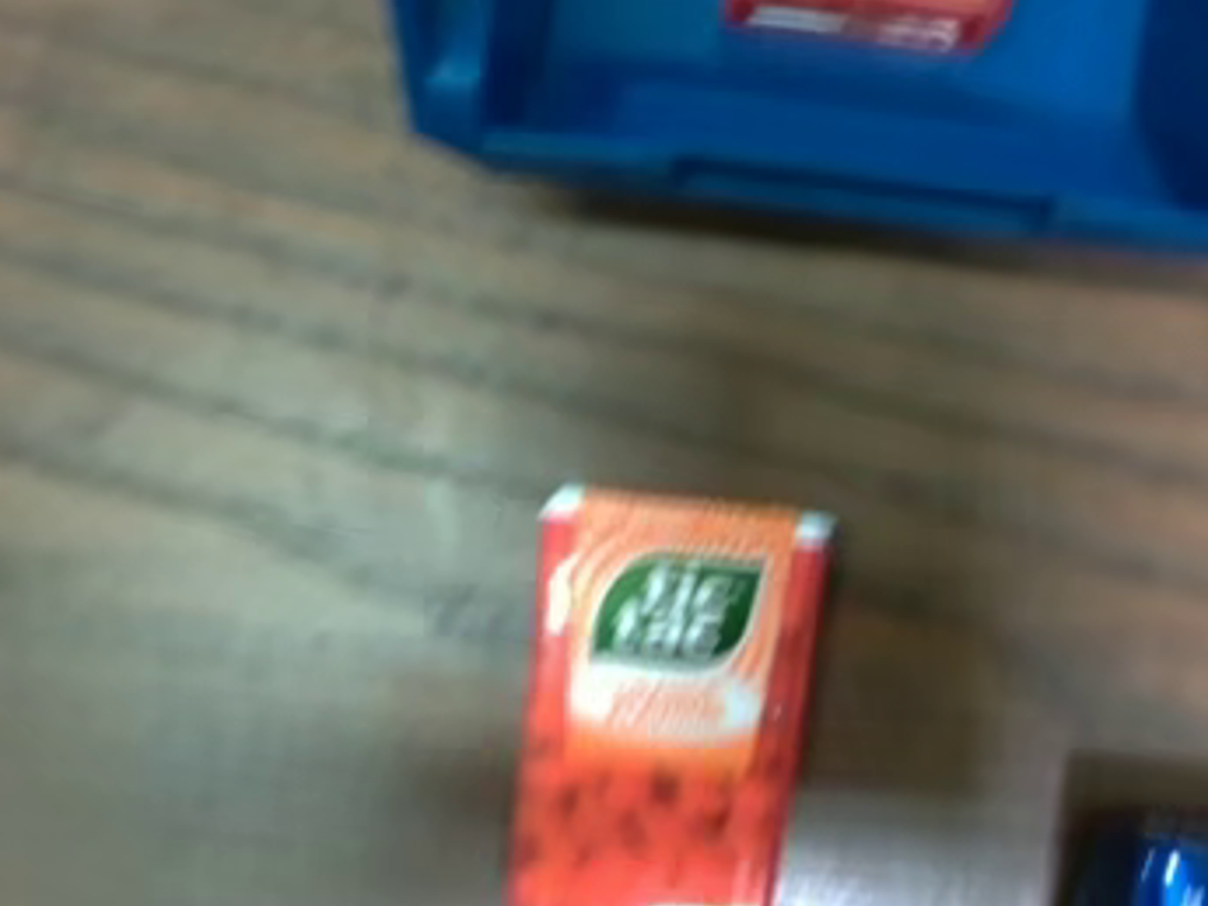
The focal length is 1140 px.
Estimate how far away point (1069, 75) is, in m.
0.154
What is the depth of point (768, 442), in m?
0.163
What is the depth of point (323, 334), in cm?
16.5
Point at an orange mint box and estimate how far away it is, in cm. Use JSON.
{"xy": [681, 578], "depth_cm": 15.0}
